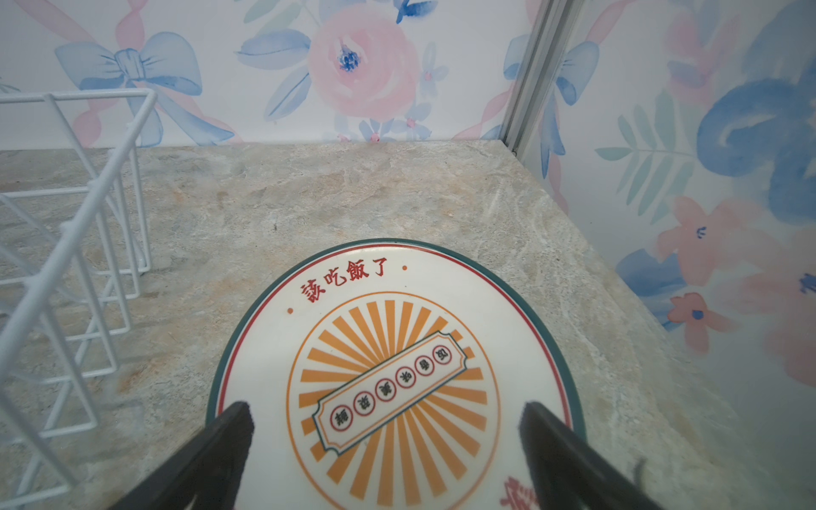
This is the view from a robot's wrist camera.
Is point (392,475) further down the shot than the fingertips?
Yes.
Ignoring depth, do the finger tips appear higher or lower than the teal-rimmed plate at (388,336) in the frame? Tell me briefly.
In the frame, the finger tips appear lower than the teal-rimmed plate at (388,336).
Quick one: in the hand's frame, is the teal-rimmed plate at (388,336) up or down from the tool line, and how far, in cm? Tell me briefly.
Go 3 cm down.
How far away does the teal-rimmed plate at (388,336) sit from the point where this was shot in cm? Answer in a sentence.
The teal-rimmed plate at (388,336) has a depth from the camera of 17 cm.
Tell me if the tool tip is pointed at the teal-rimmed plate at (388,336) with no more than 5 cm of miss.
yes
